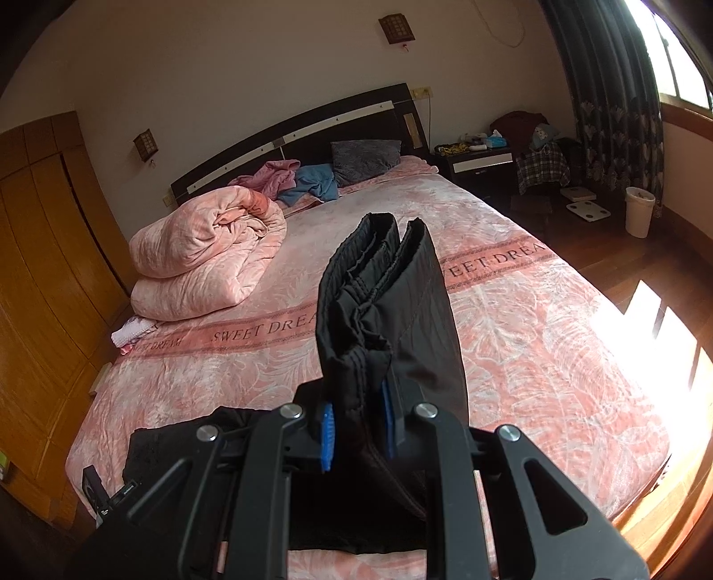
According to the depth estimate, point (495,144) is 149 centimetres from the camera.
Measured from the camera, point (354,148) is 161 centimetres away.
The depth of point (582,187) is 163 centimetres.
